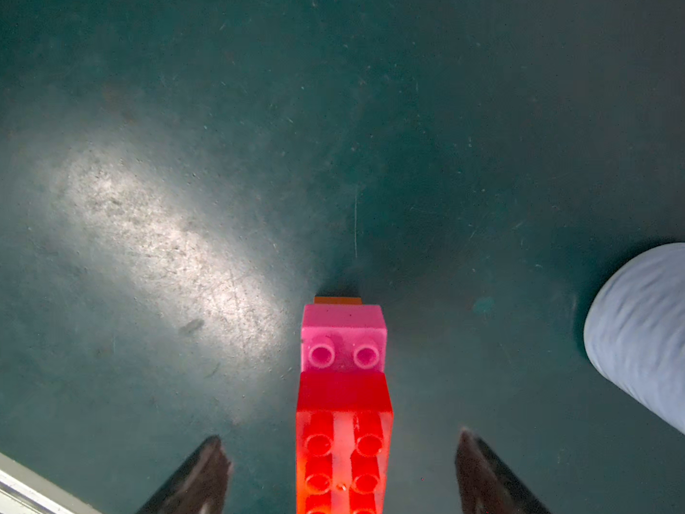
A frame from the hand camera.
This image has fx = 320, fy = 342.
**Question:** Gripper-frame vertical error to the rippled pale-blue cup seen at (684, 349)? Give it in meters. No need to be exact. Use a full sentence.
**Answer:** The up/down move of the end effector in its own frame that lines it up with the rippled pale-blue cup seen at (684, 349) is 0.03 meters down.

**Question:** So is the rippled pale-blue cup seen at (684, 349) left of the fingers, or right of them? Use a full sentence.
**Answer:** Relative to my fingers, the rippled pale-blue cup seen at (684, 349) is on my right.

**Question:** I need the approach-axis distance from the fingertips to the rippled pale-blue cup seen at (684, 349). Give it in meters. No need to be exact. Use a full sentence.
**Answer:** The approach-axis offset between the TCP and the rippled pale-blue cup seen at (684, 349) is 0.08 meters.

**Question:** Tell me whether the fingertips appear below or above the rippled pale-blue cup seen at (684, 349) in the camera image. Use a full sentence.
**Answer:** The fingertips appear below the rippled pale-blue cup seen at (684, 349) in the camera image.

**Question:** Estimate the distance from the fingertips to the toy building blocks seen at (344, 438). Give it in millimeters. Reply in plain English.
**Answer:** Straight-line range from the fingertips to the toy building blocks seen at (344, 438): 19 millimeters.

